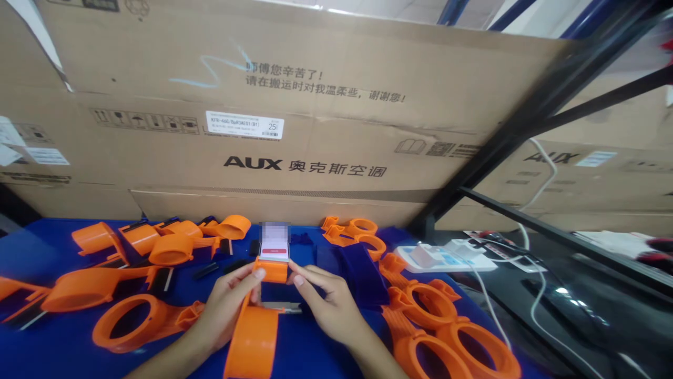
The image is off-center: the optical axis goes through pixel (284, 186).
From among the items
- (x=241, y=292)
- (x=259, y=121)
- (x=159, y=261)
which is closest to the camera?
(x=241, y=292)

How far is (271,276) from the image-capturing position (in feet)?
0.906

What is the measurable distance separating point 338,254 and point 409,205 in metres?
0.292

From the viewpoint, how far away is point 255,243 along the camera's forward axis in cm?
44.5

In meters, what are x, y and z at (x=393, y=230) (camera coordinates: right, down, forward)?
(0.369, 0.200, 0.571)

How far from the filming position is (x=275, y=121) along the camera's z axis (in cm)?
32.3

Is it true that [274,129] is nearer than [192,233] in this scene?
Yes

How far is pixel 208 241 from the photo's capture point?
16.43 inches

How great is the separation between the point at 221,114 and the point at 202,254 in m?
0.410

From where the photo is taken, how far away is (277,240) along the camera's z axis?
1.514ft

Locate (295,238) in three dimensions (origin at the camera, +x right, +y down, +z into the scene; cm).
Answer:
(3.0, 19.6, 47.1)

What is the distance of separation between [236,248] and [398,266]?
39.2 centimetres

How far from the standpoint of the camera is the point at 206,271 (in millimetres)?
361

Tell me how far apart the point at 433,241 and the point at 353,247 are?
1.133 ft

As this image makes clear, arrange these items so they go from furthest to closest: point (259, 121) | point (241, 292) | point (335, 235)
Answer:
point (335, 235), point (259, 121), point (241, 292)

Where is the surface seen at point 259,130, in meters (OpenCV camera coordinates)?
(-0.051, -0.145, 0.335)

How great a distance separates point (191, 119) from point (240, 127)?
0.297 ft

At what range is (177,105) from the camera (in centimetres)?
29.9

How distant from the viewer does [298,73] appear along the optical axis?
28.5cm

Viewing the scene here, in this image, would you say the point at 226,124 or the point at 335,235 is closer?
the point at 226,124

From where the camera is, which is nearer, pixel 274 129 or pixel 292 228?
pixel 274 129

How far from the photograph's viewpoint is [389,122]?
0.333 metres

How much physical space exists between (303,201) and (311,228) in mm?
118
